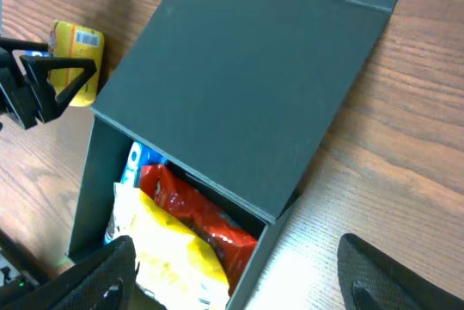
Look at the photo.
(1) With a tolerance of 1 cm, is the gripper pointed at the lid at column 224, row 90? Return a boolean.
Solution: False
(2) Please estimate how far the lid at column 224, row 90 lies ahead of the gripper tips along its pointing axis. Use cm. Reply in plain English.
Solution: Only counting the approach direction, the lid at column 224, row 90 is forward of the fingertip plane by 15.7 cm.
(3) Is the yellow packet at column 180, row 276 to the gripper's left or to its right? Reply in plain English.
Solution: Relative to the gripper, the yellow packet at column 180, row 276 is on the left.
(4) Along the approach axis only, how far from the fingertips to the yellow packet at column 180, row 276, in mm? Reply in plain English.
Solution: In the pointing direction, the distance still to close between the jaws and the yellow packet at column 180, row 276 is 114 mm.
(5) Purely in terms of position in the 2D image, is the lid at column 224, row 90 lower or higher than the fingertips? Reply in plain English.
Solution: The lid at column 224, row 90 is higher in the 2D image.
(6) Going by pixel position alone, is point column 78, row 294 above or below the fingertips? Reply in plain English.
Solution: Point column 78, row 294 appears below the fingertips in the camera image.
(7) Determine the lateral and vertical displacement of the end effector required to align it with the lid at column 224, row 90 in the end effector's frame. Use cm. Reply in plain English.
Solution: The sideways and vertical offset from the gripper's axis to the lid at column 224, row 90 is 0.8 cm to the left and 2.3 cm up.
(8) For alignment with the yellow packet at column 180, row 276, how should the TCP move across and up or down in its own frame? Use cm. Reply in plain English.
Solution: The in-plane displacement from the gripper axis to the yellow packet at column 180, row 276 amounts to 4.9 cm to the left and 13.9 cm down.
